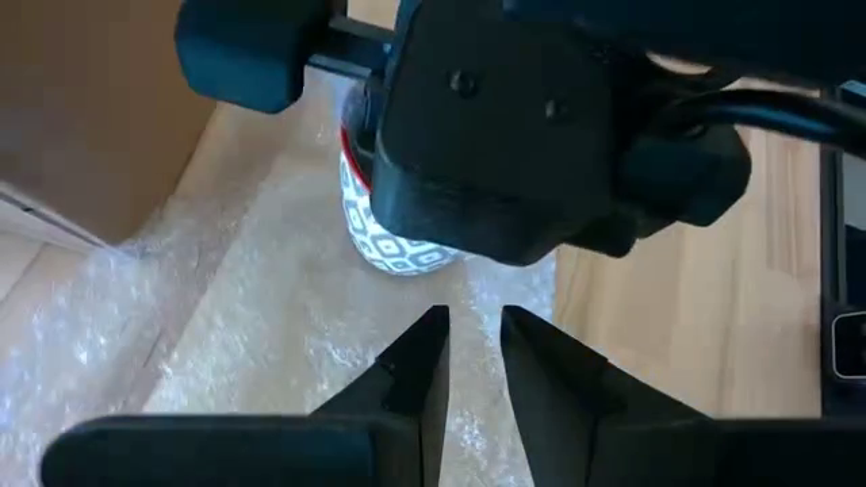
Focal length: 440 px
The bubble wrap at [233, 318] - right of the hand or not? no
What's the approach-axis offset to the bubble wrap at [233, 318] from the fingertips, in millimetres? roughly 114 millimetres
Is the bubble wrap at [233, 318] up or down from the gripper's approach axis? down
